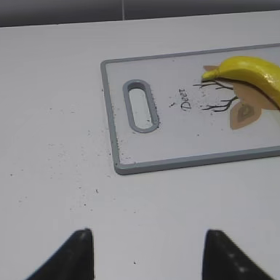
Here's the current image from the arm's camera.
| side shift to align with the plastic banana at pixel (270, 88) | 0.169 metres to the right |
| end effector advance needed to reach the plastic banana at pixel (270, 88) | 0.388 metres |
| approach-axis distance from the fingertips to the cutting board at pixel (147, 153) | 0.315 metres |
